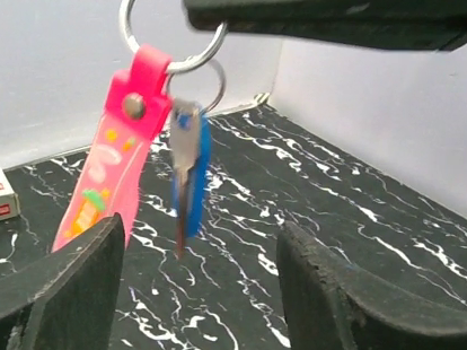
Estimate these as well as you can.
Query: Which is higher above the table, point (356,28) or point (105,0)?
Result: point (356,28)
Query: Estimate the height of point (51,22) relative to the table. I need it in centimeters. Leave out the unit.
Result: 16
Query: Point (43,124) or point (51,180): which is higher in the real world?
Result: point (43,124)
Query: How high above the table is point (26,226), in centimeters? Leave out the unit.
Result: 0
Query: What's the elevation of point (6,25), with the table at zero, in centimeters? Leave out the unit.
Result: 16
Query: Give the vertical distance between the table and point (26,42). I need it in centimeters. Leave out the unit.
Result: 14
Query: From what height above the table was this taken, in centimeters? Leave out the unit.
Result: 31
